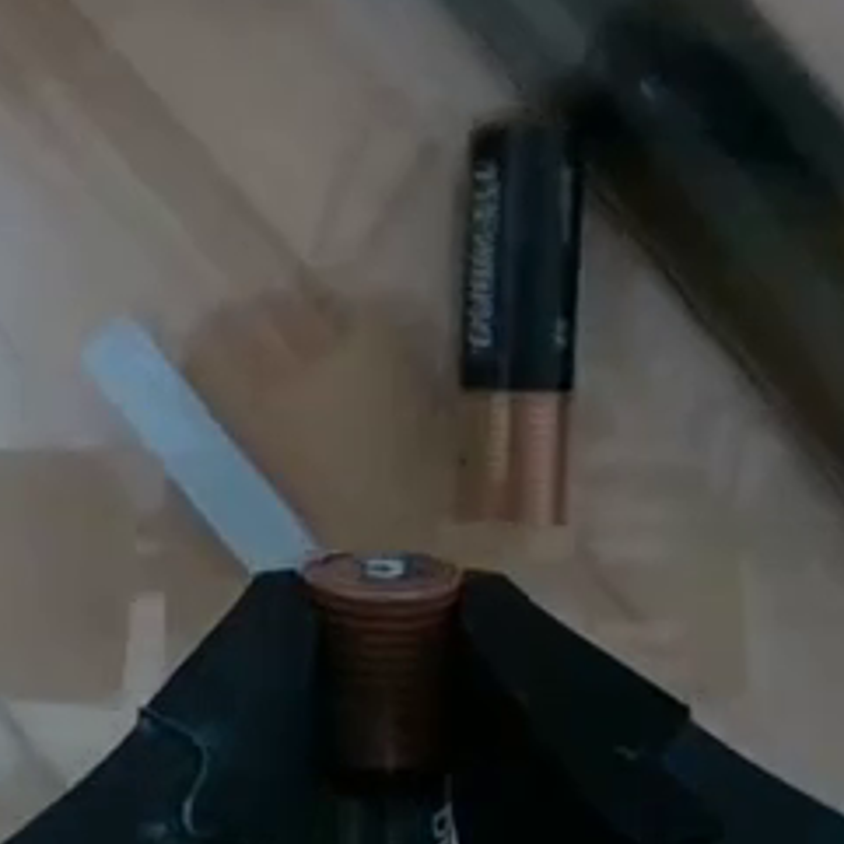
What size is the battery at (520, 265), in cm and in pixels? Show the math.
Physical span ≈ 4.8 cm
Endpoints: (509, 519), (527, 120)
Span in pixels = √((527 − 509)² + (519 − 120)²) = 399 px
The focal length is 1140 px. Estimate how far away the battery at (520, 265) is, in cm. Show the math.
Distance from the camera = focal length × physical span / span in pixels = 1140 × 4.8 / 399 = 13.7 cm
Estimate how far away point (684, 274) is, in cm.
14.2
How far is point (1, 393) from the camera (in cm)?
15.2
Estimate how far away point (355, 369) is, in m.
0.148
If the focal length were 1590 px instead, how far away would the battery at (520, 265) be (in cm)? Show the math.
Distance from the camera = focal length × physical span / span in pixels = 1590 × 4.8 / 399 = 19.1 cm
